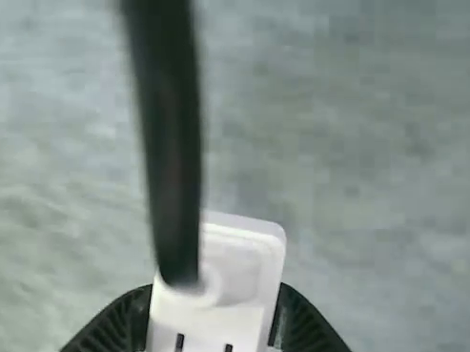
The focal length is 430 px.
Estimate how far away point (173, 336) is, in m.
0.115
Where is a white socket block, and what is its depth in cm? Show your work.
Location: (208, 333)
Opposite edges: (150, 305), (269, 330)
Span in the image = √((269 − 150)² + (330 − 305)²) = 122 px
True span ≈ 3.2 cm
Depth = focal length × true span / span in the image = 430 × 3.2 / 122 = 11.3 cm
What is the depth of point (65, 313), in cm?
17.9
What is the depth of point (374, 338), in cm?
17.8
